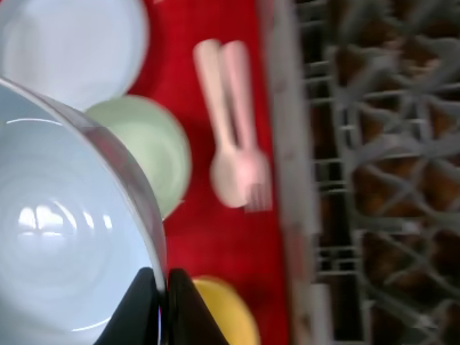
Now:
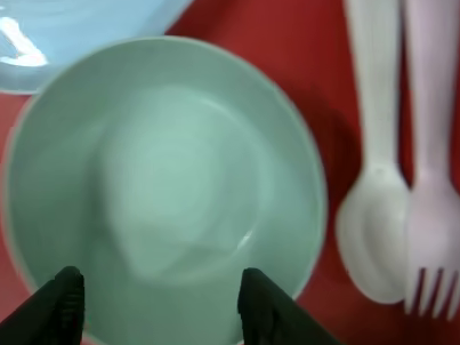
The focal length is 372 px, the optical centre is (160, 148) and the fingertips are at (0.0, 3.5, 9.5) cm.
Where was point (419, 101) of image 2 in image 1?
[238, 112]
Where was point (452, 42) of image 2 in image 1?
[247, 87]
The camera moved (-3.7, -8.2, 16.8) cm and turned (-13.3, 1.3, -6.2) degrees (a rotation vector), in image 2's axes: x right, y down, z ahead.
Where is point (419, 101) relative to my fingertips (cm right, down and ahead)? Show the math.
In image 1: (238, 112)
Lens distortion: small
Corrected for the turn = (238, 112) rotated by (13.3, -1.3, 6.2) degrees = (241, 31)
Disparity in x = 241 - 419 = -178 px
Pixels from centre = 241 - 160 = 81 px
Depth = (focal length · move right - pixels from centre · move ahead) / disparity = (372 · (-3.7) - 81 · 16.8) / (-178) = (-1376.4 - 1360.8) / (-178) = -2737.2 / (-178) = 15.4 cm
Right of the camera ≈ 10.9 cm
Down from the camera ≈ -2.0 cm
Offset = (right, down, depth) - fingertips = (10.9, -2.0, 15.4) - (0.0, 3.5, 9.5) = (10.9, -5.5, 5.9) cm
Between the fingers? no
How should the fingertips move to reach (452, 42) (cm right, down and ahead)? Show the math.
In image 1: (247, 87)
Lens distortion: small
Corrected for the turn = (247, 87) rotated by (13.3, -1.3, 6.2) degrees = (255, 4)
Disparity in x = 255 - 452 = -197 px
Pixels from centre = 255 - 160 = 95 px
Depth = (focal length · move right - pixels from centre · move ahead) / disparity = (372 · (-3.7) - 95 · 16.8) / (-197) = (-1376.4 - 1596) / (-197) = -2972.4 / (-197) = 15.1 cm
Right of the camera ≈ 12.0 cm
Down from the camera ≈ -4.4 cm
Offset = (right, down, depth) - fingertips = (12.0, -4.4, 15.1) - (0.0, 3.5, 9.5) = (12.0, -7.9, 5.6) cm
Between the fingers? no
